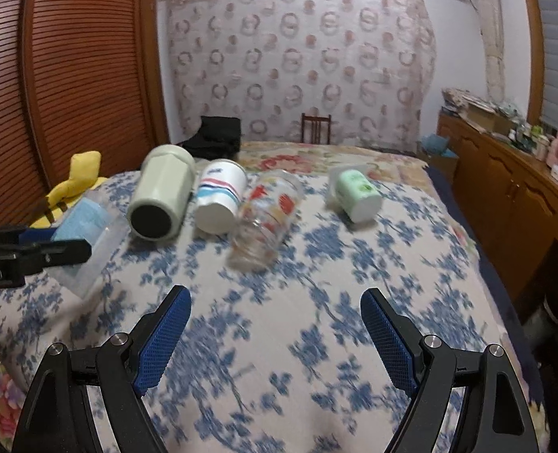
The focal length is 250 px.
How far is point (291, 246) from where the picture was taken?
0.911 ft

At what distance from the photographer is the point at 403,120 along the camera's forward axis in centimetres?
172.1

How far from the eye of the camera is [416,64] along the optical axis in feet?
4.69

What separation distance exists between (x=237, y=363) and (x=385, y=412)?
117 millimetres

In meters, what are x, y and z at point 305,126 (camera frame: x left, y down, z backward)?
(-0.222, -0.828, -1.933)

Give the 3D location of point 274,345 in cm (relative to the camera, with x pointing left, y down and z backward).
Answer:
(0.3, 9.4, -18.0)

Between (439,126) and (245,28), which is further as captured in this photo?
(439,126)

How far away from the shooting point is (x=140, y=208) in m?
0.25

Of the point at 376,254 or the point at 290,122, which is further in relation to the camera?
the point at 290,122

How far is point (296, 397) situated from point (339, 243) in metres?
0.18

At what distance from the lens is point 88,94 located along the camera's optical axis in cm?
69.5

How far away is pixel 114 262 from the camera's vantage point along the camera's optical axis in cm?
25.3

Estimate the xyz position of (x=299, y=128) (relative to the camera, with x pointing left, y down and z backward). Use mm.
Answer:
(-170, -821, -1964)

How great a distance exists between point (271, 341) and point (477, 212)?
1.57 meters

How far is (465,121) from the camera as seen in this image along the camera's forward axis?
1.27m

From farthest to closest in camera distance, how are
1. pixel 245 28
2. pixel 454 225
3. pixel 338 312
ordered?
1. pixel 245 28
2. pixel 454 225
3. pixel 338 312

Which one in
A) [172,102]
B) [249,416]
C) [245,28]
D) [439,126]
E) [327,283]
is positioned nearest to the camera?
[249,416]

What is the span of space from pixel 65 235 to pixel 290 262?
0.21 meters

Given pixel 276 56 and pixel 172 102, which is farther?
pixel 172 102

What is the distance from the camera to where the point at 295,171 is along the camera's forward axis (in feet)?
3.55

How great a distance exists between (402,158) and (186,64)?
1.89 m

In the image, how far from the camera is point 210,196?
277 millimetres

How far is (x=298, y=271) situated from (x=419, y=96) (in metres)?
2.05
